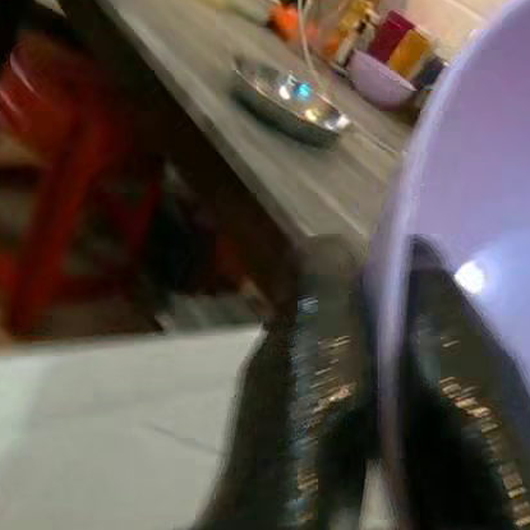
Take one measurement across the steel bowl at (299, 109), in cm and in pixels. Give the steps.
Physical span ≈ 13.1 cm
Endpoints: (234, 71), (341, 133)
Span in the image = √((341 − 234)² + (133 − 71)²) = 124 px
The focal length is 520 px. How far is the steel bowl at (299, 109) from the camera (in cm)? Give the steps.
Distance = focal length × physical span / span in the image = 520 × 13.1 / 124 = 54.9 cm
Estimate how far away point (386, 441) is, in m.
0.07
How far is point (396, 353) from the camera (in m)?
0.07
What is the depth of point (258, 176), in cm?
42.1
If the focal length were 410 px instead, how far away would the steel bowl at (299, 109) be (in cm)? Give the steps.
Distance = focal length × physical span / span in the image = 410 × 13.1 / 124 = 43.3 cm
